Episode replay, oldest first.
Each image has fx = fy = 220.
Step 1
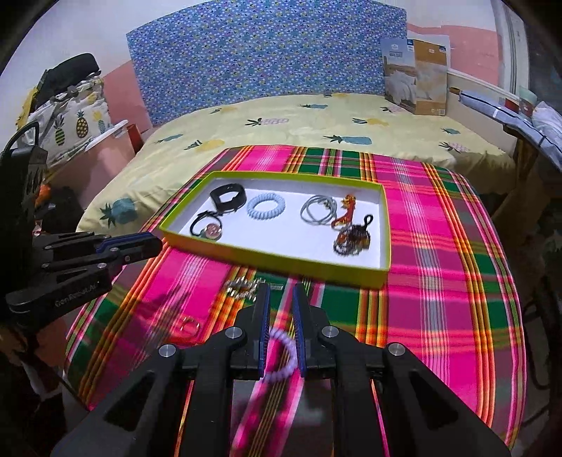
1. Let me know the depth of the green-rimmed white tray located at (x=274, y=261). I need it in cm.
21.8 cm.
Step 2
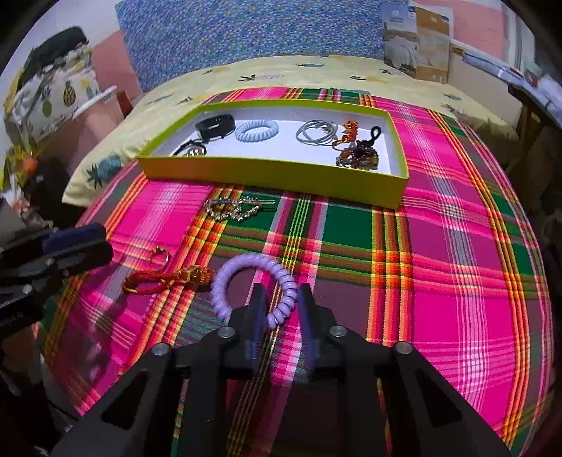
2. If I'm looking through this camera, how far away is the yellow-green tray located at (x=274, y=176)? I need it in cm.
17.2 cm.
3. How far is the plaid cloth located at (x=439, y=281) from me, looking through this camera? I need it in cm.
12.1 cm.
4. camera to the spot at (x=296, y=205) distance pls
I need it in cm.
17.5 cm.
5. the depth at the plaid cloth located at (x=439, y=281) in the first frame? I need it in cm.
19.3 cm.
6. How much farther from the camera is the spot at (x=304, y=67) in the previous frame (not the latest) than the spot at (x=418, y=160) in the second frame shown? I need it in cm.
89.2 cm.
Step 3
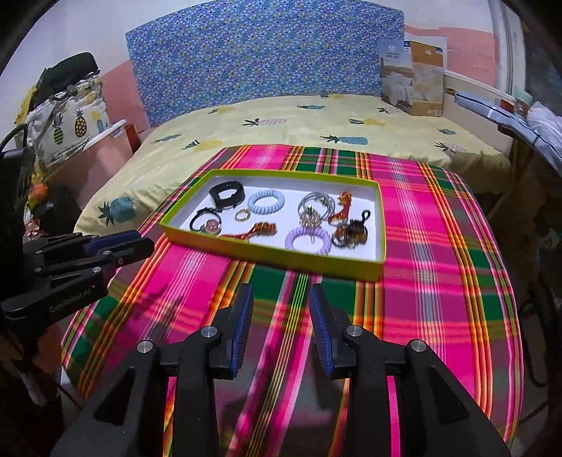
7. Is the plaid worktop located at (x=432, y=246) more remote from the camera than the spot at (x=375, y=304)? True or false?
True.
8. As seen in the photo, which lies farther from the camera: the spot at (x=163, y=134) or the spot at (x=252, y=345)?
The spot at (x=163, y=134).
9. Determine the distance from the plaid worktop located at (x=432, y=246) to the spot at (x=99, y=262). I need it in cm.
34.7 cm.
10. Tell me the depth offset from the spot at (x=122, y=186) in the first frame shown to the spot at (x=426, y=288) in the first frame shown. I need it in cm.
-41.5 cm.
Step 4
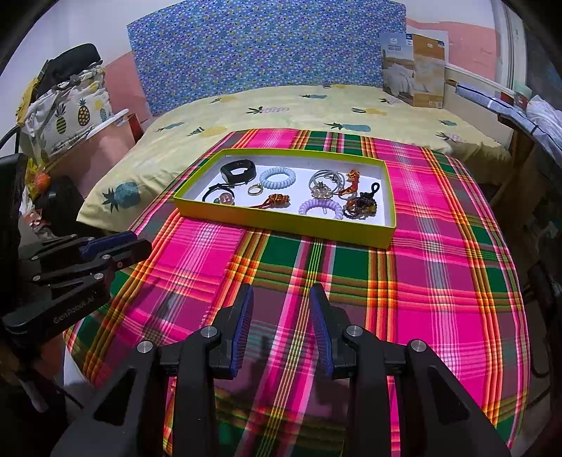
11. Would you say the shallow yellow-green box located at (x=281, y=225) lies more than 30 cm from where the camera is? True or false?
False.
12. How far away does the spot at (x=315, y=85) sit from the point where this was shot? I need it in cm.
122.8 cm.
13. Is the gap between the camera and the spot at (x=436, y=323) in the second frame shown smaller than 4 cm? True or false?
False.
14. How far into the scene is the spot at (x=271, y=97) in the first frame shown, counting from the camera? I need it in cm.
121.5 cm.
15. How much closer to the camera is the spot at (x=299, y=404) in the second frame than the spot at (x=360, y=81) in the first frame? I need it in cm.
108.8 cm.
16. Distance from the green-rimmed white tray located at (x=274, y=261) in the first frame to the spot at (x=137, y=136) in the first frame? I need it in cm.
146.4 cm.
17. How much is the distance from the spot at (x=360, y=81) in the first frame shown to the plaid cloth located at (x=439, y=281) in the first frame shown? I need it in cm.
156.7 cm.
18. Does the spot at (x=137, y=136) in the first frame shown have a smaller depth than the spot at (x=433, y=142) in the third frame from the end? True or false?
False.
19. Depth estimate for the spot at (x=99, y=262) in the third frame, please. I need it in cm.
11.0 cm.
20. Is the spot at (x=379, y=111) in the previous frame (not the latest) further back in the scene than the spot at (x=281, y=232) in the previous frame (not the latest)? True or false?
True.
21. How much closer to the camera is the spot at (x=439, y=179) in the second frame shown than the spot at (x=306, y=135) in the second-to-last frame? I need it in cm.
54.3 cm.
